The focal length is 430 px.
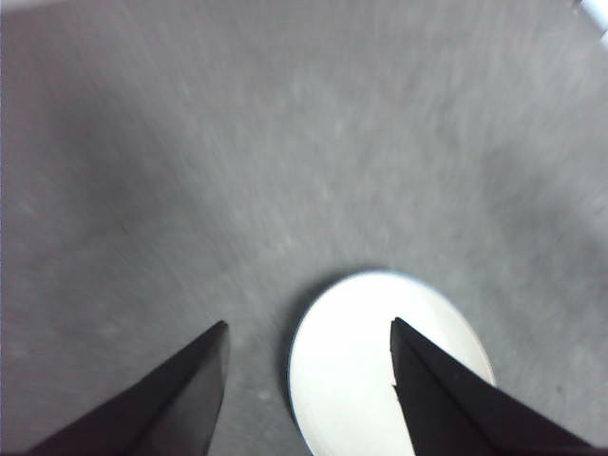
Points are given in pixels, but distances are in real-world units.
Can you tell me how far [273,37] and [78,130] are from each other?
0.818 feet

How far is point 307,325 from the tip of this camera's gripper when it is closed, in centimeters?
28.0

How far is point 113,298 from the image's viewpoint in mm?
380

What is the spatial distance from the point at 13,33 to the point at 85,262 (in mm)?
262

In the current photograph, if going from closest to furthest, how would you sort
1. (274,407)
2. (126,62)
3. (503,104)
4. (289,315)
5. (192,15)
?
(274,407)
(289,315)
(126,62)
(192,15)
(503,104)

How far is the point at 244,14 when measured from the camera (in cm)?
52.8

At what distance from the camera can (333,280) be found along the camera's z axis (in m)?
0.439

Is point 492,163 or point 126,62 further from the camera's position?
point 492,163

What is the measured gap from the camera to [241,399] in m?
0.376

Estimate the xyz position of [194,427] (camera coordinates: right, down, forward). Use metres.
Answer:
(-0.026, 0.044, 0.095)

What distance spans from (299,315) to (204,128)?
0.731 ft

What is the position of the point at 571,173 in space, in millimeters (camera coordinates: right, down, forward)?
(351, -75, 585)

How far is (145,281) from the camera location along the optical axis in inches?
15.43

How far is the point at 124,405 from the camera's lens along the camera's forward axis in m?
0.079

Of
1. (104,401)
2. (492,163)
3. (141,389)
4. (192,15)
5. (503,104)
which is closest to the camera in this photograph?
(141,389)

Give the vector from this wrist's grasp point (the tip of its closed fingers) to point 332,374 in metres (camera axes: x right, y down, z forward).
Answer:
(0.018, 0.105, 0.274)

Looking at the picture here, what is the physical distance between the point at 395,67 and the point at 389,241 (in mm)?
245

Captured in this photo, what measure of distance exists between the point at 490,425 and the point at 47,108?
483 millimetres

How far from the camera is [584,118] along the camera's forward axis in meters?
0.637

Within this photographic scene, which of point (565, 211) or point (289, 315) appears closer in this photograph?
point (289, 315)

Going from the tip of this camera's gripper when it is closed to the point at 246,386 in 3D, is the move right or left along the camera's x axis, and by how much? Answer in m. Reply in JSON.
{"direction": "left", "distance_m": 0.058}

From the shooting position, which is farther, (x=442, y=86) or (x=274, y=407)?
(x=442, y=86)

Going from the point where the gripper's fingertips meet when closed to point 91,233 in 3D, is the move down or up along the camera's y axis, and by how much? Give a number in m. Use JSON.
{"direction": "up", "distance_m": 0.025}

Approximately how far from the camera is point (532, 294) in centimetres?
49.5

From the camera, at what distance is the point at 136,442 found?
0.232 ft

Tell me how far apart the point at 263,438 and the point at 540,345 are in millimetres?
312

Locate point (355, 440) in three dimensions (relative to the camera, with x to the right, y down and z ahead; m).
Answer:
(0.039, 0.187, 0.383)
